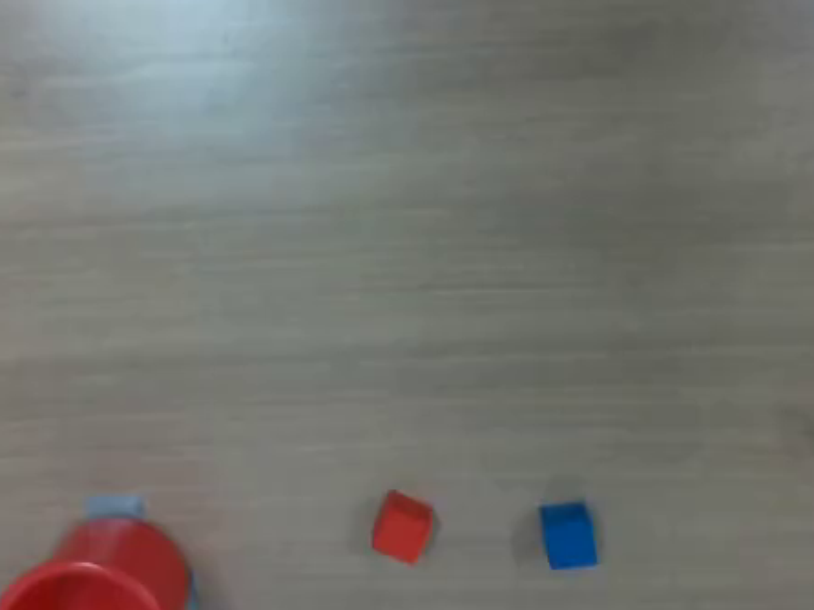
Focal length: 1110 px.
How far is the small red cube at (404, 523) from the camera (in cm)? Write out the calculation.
Real span: about 3.2 cm
Edge pixels: (392, 555), (414, 499)
Span in pixels = sqrt((414 - 392)^2 + (555 - 499)^2) = 60 px
Depth = focal length * real span / span in pixels = 1110 * 3.2 / 60 = 59.2 cm
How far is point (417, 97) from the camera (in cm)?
57.1
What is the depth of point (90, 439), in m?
0.620
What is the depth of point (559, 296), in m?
0.589
